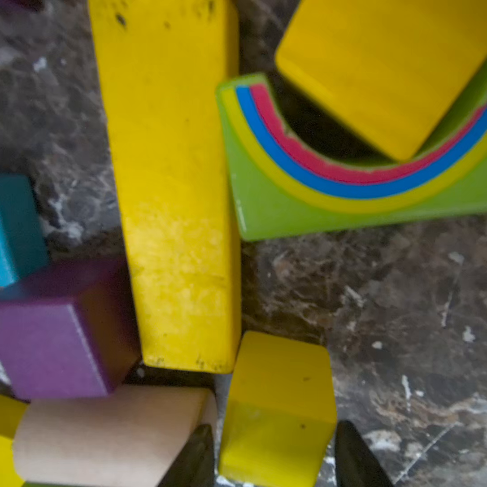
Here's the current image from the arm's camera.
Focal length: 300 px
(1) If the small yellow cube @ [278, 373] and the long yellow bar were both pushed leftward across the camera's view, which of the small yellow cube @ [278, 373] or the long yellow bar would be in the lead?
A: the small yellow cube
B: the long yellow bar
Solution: B: the long yellow bar
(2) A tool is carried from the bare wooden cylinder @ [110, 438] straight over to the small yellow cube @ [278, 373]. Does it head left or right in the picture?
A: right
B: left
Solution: A: right
